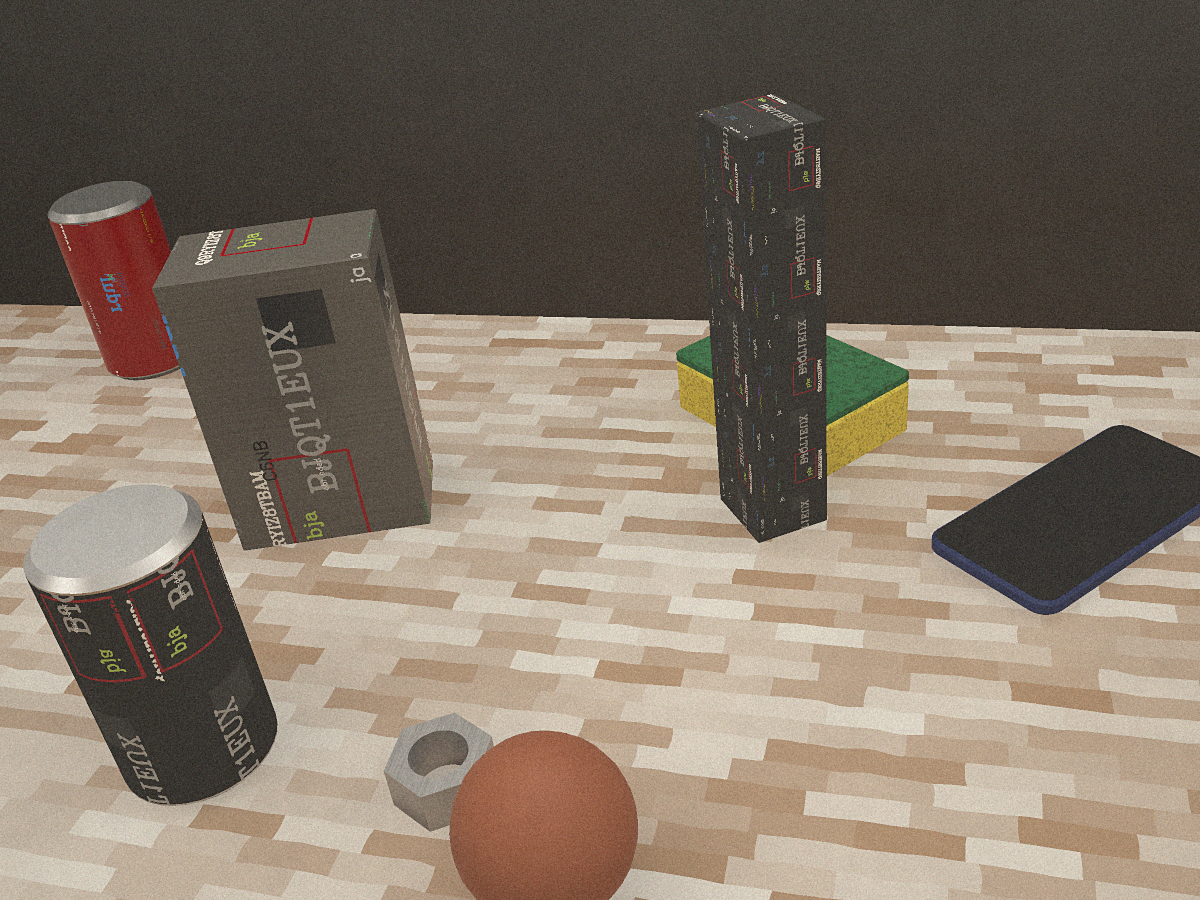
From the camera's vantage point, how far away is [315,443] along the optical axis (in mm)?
601

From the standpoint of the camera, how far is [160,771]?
47.2 cm

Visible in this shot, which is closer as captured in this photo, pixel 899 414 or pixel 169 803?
pixel 169 803

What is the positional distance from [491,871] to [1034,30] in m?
0.69

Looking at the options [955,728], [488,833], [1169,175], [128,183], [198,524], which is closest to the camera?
[488,833]

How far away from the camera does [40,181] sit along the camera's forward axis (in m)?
1.10

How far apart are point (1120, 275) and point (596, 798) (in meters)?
0.68

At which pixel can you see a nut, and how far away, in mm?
(428, 756), 484 mm

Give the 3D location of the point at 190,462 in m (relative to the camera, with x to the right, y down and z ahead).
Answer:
(-0.249, 0.008, 0.716)

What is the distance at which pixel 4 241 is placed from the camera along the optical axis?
1.15 meters

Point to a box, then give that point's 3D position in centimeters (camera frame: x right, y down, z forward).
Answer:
(767, 308), at (7.4, -6.3, 52.2)

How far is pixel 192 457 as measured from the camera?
2.363ft

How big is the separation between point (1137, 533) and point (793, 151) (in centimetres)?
24.6

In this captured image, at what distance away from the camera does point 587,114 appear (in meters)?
0.93

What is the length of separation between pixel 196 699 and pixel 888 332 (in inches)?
19.10

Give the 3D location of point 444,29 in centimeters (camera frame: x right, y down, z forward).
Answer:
(-12.1, -32.7, 91.6)

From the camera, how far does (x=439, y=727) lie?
481mm

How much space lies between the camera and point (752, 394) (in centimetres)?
54.2

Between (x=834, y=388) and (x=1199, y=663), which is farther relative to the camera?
(x=834, y=388)
